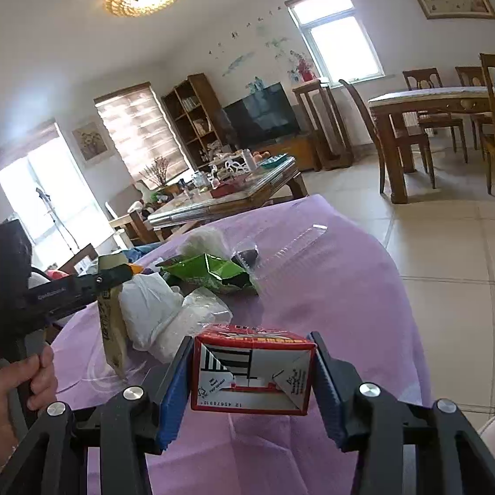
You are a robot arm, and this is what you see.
> Can the hand, opened 2 cm, get around the green wrapper at pixel (207, 271)? True or false?
False
> Work out how far the red carton at pixel (244, 370) is from the camera's viewpoint. (Unit: centimeters)
9.6 cm
> How much length does the green wrapper at pixel (207, 271) have? (Unit: centimeters)
9.6 cm
> For the log: distance between the TV at pixel (263, 117) and the red carton at pixel (244, 370)? (Unit: centimeters)
383.9 cm
